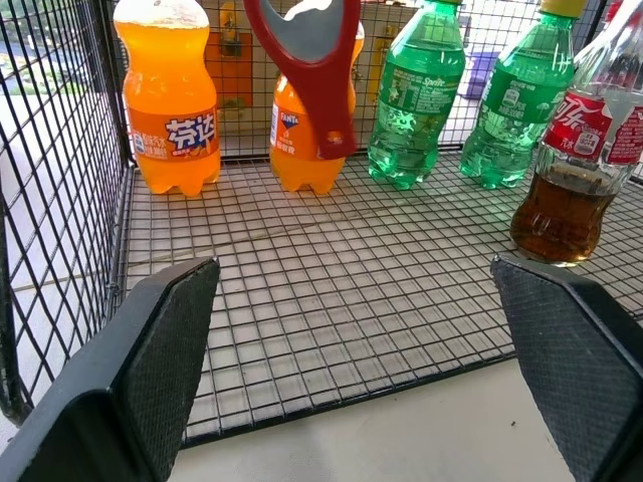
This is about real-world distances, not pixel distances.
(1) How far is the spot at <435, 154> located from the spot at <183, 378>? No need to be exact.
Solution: Looks like 31 cm.
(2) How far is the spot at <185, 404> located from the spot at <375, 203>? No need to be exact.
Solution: Looks like 26 cm.
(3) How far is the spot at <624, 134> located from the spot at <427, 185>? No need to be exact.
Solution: Looks like 16 cm.
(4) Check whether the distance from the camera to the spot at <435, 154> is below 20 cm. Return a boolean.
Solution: false
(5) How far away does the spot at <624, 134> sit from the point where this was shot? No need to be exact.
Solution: Depth: 22 cm.
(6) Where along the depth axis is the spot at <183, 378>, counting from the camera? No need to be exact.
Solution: It's 8 cm away.
